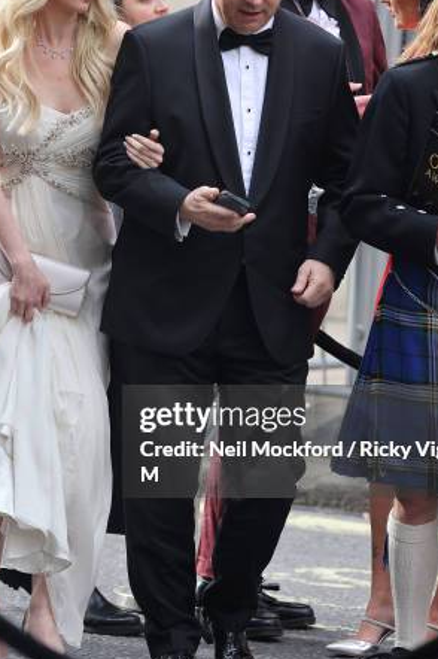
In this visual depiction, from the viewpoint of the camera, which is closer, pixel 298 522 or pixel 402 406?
pixel 402 406

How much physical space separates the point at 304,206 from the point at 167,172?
394 millimetres

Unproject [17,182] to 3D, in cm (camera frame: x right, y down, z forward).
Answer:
(-52, -38, 1109)

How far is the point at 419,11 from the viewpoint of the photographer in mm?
11941

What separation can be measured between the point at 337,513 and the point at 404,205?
765cm

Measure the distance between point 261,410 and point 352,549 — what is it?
530 cm

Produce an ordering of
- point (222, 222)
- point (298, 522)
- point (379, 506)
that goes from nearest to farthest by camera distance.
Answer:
point (222, 222) < point (379, 506) < point (298, 522)

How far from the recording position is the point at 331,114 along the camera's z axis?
1085 centimetres

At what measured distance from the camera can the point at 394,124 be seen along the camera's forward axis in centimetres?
1044

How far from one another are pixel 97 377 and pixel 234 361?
1.70ft

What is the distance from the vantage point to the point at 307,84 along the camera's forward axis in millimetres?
10739

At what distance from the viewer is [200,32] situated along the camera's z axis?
1067 centimetres

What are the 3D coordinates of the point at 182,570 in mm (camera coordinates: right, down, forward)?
(-90, 594, 10685)

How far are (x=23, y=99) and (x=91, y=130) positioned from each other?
8.5 inches

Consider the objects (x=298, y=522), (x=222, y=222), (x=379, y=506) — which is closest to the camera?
(x=222, y=222)

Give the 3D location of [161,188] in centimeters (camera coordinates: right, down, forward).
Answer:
(-14, -34, 1032)

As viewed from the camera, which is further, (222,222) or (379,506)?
(379,506)

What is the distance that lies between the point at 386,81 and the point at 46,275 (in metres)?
1.07

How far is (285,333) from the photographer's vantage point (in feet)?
35.1

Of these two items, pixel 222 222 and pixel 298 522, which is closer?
pixel 222 222

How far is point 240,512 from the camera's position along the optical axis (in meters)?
10.8

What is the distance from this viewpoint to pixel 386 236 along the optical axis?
10.4m

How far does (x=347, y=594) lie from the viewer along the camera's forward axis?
14066mm
